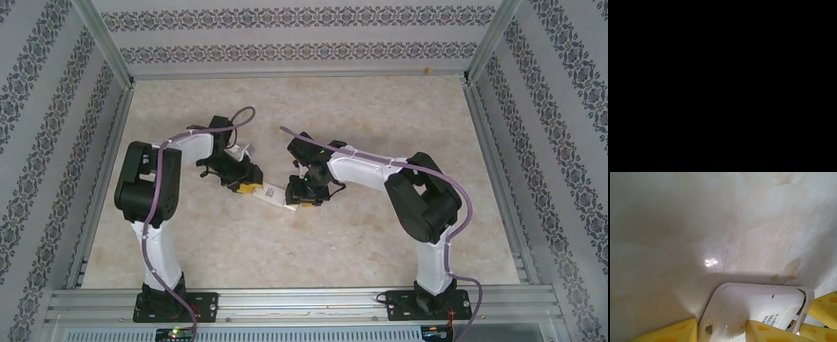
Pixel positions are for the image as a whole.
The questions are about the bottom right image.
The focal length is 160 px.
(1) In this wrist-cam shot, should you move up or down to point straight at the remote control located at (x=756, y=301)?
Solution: Up.
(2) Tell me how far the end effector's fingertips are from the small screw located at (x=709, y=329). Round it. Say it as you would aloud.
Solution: One centimetre.
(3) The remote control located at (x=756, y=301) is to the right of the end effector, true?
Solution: Yep.
